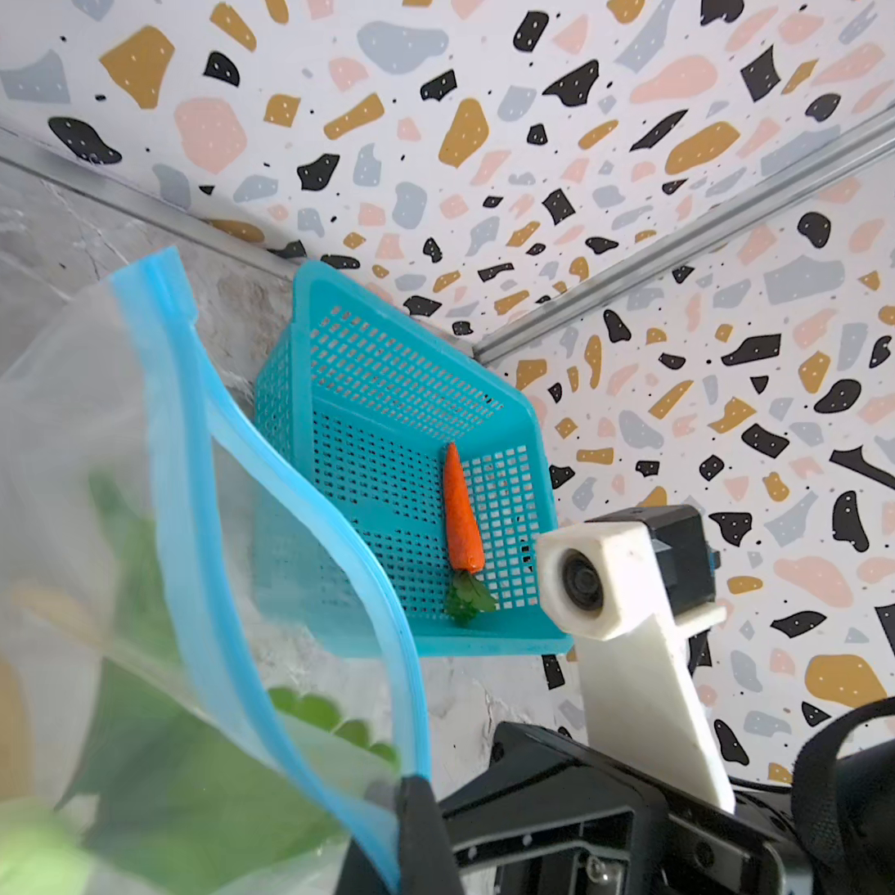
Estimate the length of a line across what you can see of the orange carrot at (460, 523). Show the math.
True span ≈ 14.3 cm
Edges: (448, 445), (469, 572)
Span in pixels = √((469 - 448)² + (572 - 445)²) = 129 px
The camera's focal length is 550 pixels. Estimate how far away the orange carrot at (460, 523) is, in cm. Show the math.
Depth = focal length · true span / span in pixels = 550 · 14.3 / 129 = 61.0 cm
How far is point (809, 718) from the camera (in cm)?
61.2
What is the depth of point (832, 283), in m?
0.598
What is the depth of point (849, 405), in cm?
59.3
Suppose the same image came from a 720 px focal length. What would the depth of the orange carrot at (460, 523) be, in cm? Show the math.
Depth = focal length · true span / span in pixels = 720 · 14.3 / 129 = 79.8 cm
